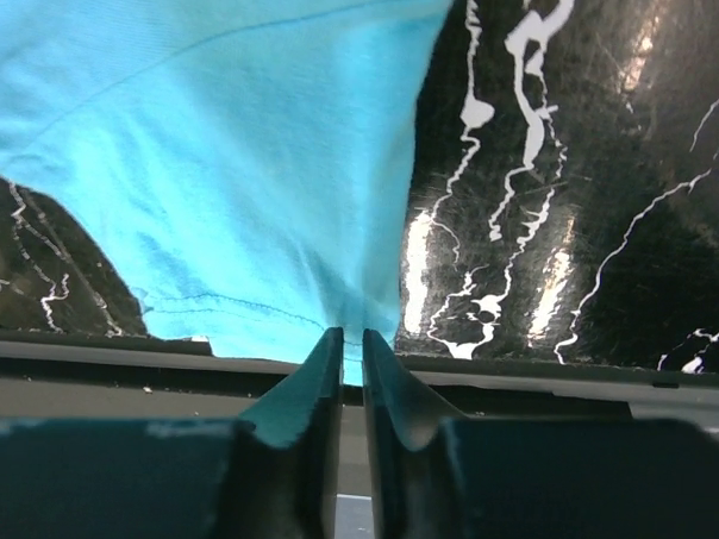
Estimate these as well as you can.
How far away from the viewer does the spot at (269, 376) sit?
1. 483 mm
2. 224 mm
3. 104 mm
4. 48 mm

2

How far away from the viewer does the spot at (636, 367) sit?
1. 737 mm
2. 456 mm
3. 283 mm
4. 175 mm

4

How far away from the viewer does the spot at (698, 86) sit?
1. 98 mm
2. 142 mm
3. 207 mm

1

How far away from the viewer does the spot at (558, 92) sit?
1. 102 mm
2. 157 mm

1

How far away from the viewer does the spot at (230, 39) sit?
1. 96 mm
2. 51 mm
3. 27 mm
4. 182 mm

1

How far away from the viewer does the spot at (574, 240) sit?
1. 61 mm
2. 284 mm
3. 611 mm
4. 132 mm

4

